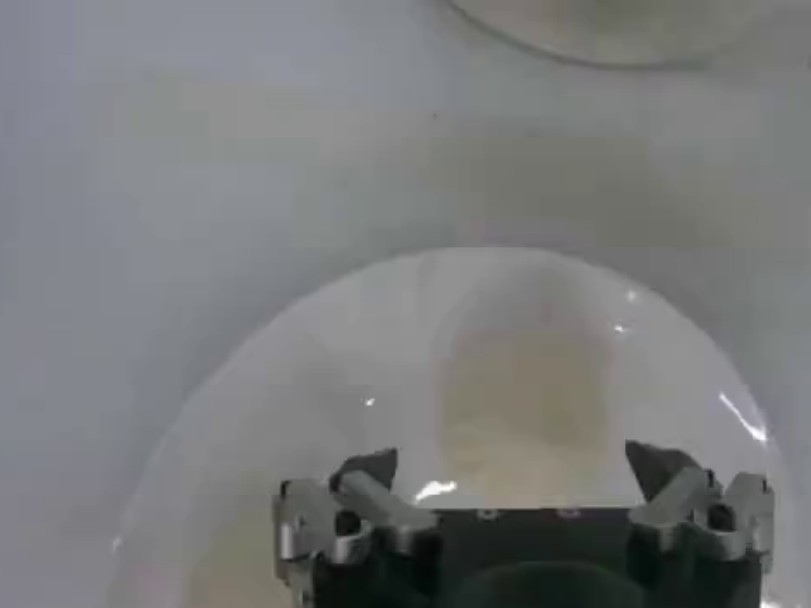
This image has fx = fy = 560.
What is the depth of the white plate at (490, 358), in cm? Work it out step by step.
Real size ≈ 27.5 cm
Edges: (162, 441), (771, 437)
Size in pixels = √((771 − 162)² + (441 − 437)²) = 609 px
Depth = focal length × real size ÷ size in pixels = 560 × 27.5 ÷ 609 = 25.3 cm
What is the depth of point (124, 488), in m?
0.229
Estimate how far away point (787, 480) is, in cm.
28.5
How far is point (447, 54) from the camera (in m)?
0.275
